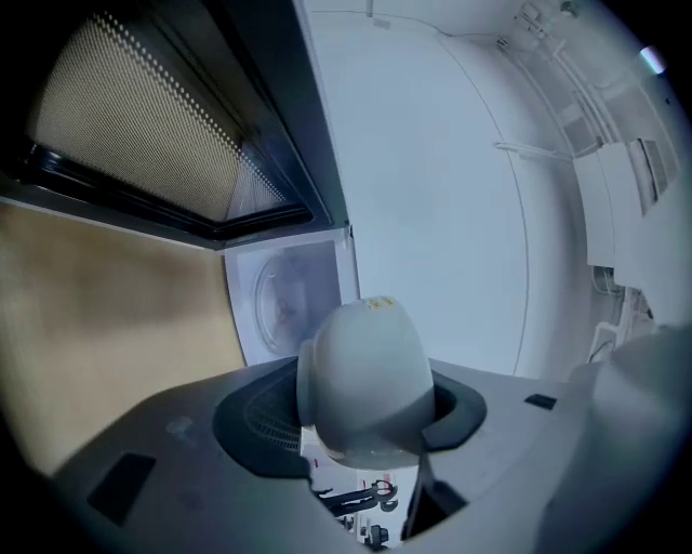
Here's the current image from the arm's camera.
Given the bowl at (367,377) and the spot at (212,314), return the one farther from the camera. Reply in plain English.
The spot at (212,314), by depth.

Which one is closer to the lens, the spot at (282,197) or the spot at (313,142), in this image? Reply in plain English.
The spot at (313,142), by the look of it.

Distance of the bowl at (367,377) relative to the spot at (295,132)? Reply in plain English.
Around 0.120 m, point to point.

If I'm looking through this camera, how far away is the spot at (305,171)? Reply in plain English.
It's 0.099 m away.

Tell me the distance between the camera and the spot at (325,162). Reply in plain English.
Approximately 0.095 m.

